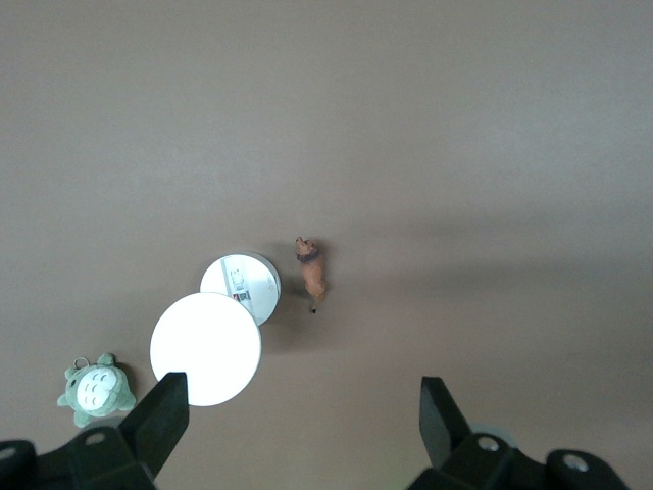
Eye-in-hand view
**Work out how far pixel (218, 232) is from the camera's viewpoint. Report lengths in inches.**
Around 24.4 inches

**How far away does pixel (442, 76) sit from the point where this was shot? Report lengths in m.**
Around 0.584 meters

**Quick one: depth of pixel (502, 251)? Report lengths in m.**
Around 0.621 meters

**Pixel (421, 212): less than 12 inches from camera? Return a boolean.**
False

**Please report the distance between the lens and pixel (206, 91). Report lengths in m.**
Around 0.588 meters

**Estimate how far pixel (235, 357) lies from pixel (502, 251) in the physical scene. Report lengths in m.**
Around 0.439 meters

